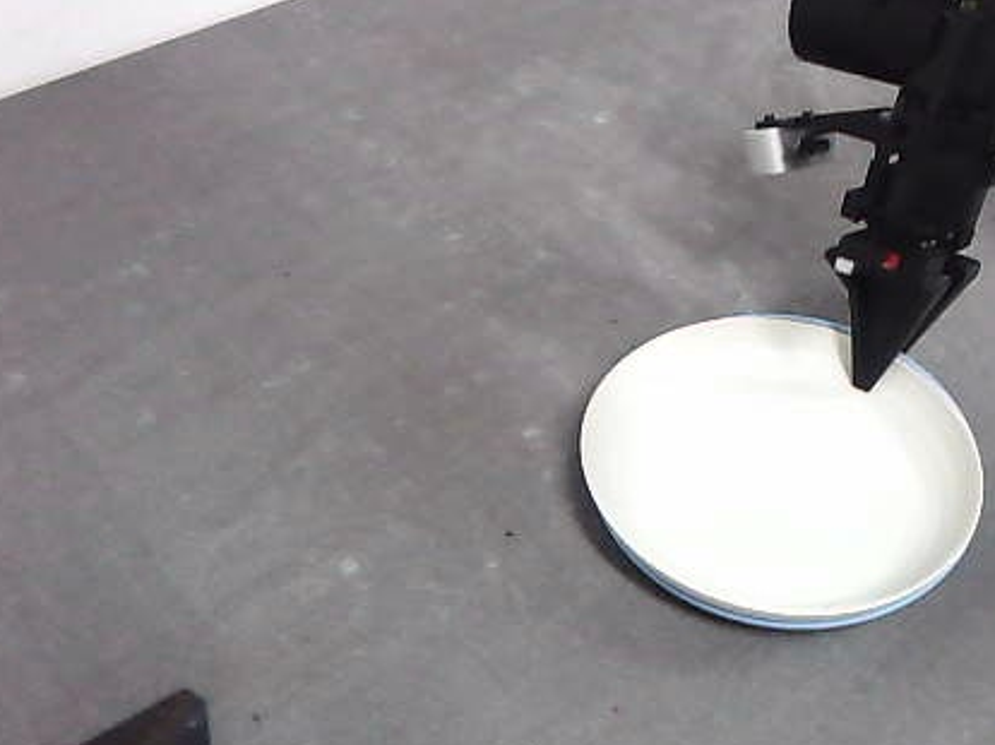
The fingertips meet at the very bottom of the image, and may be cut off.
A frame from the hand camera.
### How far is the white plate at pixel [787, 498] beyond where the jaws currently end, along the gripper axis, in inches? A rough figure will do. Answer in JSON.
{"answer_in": 16}

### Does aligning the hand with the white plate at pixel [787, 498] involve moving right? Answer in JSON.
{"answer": true}

